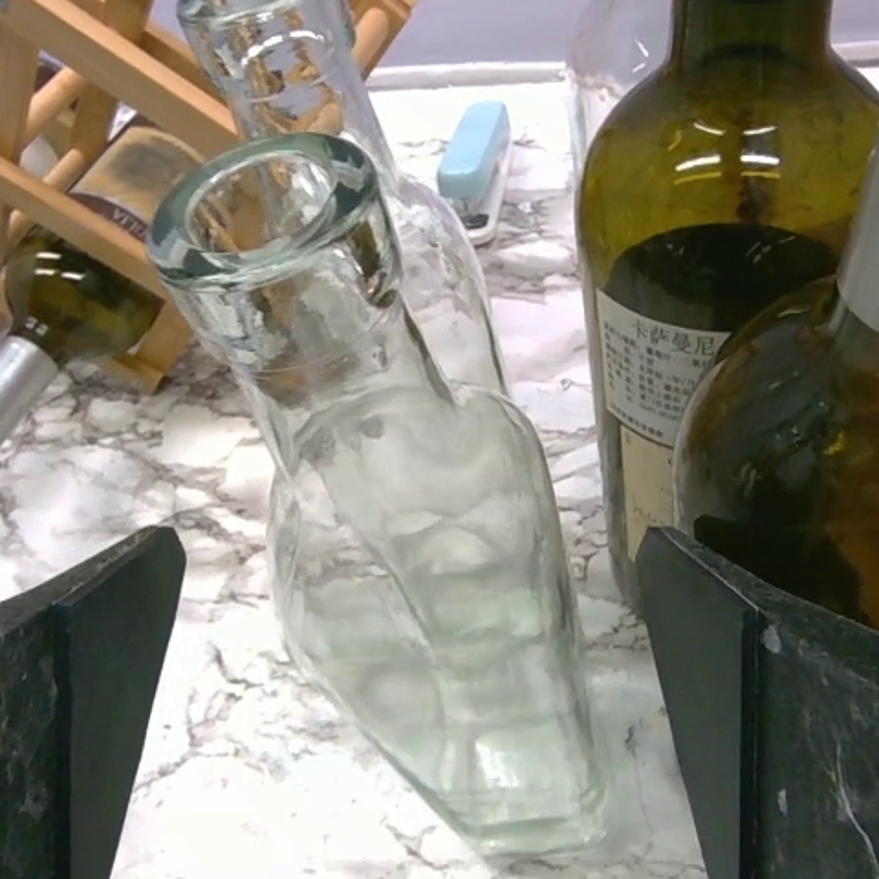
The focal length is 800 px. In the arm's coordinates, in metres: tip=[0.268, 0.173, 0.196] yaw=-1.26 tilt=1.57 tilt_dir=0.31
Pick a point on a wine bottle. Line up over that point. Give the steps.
Wine bottle: pixel (83, 310)
Where the gripper would land: (412, 545)
Offset right in the image ≈ -0.197 m
Offset up in the image ≈ 0.221 m
Image right, in the arm's axes = (cos(yaw), sin(yaw)) = (cos(-1.26), sin(-1.26)) = (0.306, -0.952)
Image up, in the arm's axes = (-sin(yaw), cos(yaw)) = (0.952, 0.306)
Move = offset right × image right + offset up × image up = -0.197 × (0.306, -0.952) + 0.221 × (0.952, 0.306) = (0.150, 0.255) m
Goal = tip + move = (0.268, 0.173) + (0.150, 0.255) = (0.418, 0.428) m
Length of the move = √(0.150² + 0.255²) = 0.296 m
Lined up before the move (within 0.02 m)? 0.296 ≥ 0.02, so no
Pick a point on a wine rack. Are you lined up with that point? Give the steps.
Wine rack: pixel (125, 59)
Where the gripper would land: (412, 545)
Offset right in the image ≈ -0.098 m
Offset up in the image ≈ 0.193 m
Image right, in the arm's axes = (cos(yaw), sin(yaw)) = (cos(-1.26), sin(-1.26)) = (0.306, -0.952)
Image up, in the arm's axes = (-sin(yaw), cos(yaw)) = (0.952, 0.306)
Move = offset right × image right + offset up × image up = -0.098 × (0.306, -0.952) + 0.193 × (0.952, 0.306) = (0.154, 0.152) m
Goal = tip + move = (0.268, 0.173) + (0.154, 0.152) = (0.422, 0.325) m
Length of the move = √(0.154² + 0.152²) = 0.216 m
Lined up (within 0.02 m)? 0.216 ≥ 0.02, so no
